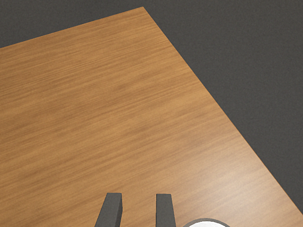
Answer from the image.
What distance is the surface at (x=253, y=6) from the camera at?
199.6 cm

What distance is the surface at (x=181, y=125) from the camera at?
44.1 cm

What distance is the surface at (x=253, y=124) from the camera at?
138.8 cm

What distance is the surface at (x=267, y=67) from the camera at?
162.3 cm

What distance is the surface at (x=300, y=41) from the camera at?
175.2 cm

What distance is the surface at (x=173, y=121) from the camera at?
44.6 cm

